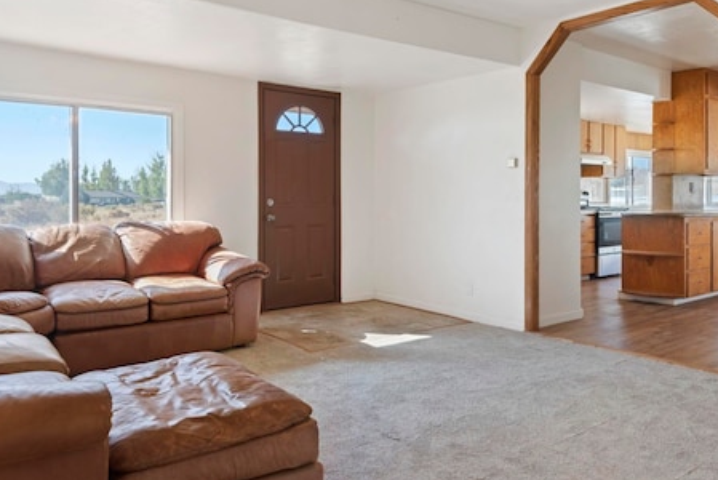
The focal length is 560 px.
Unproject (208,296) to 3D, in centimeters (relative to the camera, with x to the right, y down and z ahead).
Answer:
(-106, 40, 391)

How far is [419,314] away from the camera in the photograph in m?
5.43

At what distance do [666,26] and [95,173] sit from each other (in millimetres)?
5007

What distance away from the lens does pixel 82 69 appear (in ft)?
14.4

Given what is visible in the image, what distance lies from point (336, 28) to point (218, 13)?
77 cm

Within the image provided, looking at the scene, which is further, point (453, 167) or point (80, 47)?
point (453, 167)

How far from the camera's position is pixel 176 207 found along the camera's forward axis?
494cm

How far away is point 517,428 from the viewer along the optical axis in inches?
107

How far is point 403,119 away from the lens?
5.84 metres

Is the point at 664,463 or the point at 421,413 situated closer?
the point at 664,463

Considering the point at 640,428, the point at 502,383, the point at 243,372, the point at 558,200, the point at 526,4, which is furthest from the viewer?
the point at 558,200

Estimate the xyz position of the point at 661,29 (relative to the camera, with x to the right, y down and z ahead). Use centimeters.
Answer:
(265, -185, 499)

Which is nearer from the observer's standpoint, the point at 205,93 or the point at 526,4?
the point at 526,4

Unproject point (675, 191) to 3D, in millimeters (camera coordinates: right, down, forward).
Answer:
(3827, -595, 6942)

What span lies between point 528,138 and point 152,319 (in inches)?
127

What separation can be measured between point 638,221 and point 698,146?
1084 millimetres

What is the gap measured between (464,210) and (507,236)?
538 millimetres

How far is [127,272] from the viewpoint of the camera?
422 centimetres

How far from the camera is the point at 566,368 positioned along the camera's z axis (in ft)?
12.1

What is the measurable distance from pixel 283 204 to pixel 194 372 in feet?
11.7

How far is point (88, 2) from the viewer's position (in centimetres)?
313

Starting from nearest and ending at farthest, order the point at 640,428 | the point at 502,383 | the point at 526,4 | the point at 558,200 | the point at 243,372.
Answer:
the point at 243,372 → the point at 640,428 → the point at 502,383 → the point at 526,4 → the point at 558,200

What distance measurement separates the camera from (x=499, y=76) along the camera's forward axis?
15.9 feet
